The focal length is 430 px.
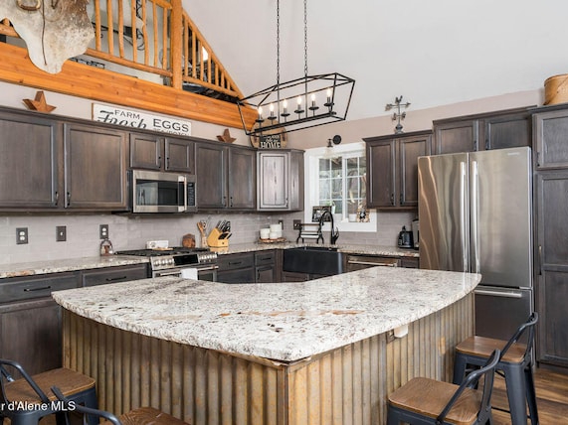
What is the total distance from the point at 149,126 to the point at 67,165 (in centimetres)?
125

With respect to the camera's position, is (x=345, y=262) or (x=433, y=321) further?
(x=345, y=262)

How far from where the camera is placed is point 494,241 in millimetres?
3613

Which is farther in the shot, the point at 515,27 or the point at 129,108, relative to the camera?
the point at 129,108

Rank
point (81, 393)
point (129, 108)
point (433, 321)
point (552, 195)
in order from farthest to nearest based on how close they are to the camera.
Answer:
point (129, 108) > point (552, 195) > point (433, 321) > point (81, 393)

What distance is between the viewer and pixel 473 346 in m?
2.20

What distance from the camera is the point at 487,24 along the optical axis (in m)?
3.82

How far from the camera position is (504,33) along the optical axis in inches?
151

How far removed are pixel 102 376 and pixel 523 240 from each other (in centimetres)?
323

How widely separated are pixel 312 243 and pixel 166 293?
12.3 ft

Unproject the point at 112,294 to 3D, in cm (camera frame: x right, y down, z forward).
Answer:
(-81, 39, 204)

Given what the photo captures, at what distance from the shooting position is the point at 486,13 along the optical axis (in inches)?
147

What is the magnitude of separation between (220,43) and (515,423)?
510cm

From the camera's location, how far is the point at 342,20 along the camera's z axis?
14.5ft

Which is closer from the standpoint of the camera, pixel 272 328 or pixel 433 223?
pixel 272 328

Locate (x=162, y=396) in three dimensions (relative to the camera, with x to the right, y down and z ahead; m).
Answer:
(-0.47, 0.71, 1.65)

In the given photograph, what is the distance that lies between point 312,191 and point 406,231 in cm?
159

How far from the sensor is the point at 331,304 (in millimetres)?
1756

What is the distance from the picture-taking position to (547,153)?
11.3ft

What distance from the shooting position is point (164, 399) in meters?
1.64

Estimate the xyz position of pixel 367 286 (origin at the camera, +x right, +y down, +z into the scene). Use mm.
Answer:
(430, 382, 2197)

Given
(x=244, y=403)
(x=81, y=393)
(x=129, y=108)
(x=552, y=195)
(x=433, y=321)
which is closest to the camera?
(x=244, y=403)

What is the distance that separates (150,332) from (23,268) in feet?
7.46
